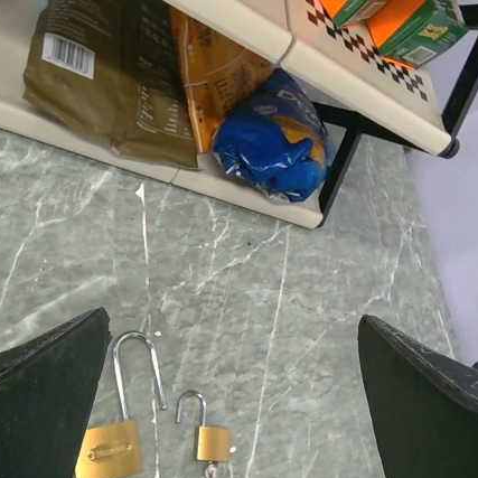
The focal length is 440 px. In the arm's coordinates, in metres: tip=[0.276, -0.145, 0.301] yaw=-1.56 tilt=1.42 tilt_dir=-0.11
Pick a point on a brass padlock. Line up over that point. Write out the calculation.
Brass padlock: at (111, 456)
Going straight down, the gripper lands at: (30, 427)
Gap right in the picture ≈ 0.065 m
Gap up in the picture ≈ -0.019 m
Picture right, in the arm's axes = (cos(yaw), sin(yaw)) = (cos(-1.56), sin(-1.56)) = (0.011, -1.000)
Picture up, in the arm's axes = (-sin(yaw), cos(yaw)) = (1.000, 0.011)
Move = gap right × picture right + gap up × picture up = 0.065 × (0.011, -1.000) + (-0.019) × (1.000, 0.011) = (-0.018, -0.065) m
Goal = tip + move = (0.276, -0.145) + (-0.018, -0.065) = (0.258, -0.210) m
Length of the move = √((-0.018)² + (-0.065)²) = 0.067 m
Already lined up (within 0.02 m)? 0.067 ≥ 0.02, so no
